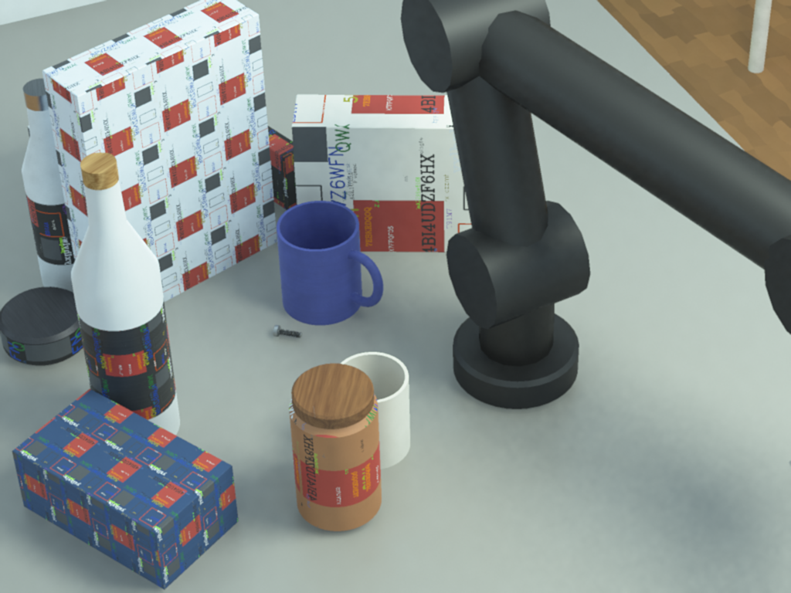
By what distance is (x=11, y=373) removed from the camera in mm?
1819

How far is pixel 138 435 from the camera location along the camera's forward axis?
5.406 ft

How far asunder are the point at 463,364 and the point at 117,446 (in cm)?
33.5

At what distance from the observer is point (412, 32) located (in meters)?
1.640

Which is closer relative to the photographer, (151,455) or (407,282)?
(151,455)

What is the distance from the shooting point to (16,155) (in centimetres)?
209.2

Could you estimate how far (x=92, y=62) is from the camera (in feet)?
5.671

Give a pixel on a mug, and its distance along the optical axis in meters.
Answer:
[324,272], 1.819 meters

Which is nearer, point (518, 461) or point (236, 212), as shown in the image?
point (518, 461)

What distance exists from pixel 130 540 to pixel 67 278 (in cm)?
38.6

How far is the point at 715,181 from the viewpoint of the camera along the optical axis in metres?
1.489

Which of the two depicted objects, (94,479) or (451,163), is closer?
(94,479)

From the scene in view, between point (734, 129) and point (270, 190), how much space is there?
1.578 meters

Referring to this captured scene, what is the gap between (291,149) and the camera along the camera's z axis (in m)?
1.968

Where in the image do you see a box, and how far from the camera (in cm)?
(127, 487), 160.0 cm

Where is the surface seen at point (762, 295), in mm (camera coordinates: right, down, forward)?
(363, -1, 1880)

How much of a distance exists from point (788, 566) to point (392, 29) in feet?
3.031

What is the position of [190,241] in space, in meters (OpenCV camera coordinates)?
(-0.203, -0.055, 1.875)

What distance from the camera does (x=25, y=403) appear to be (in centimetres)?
178.6
